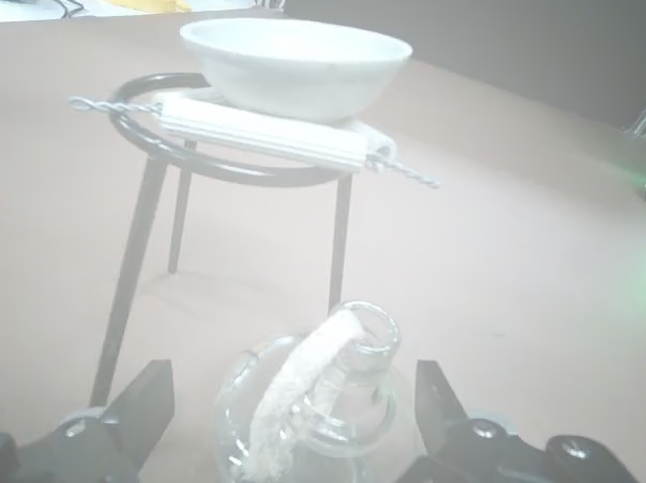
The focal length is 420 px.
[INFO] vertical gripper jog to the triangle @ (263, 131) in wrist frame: Up 8 cm
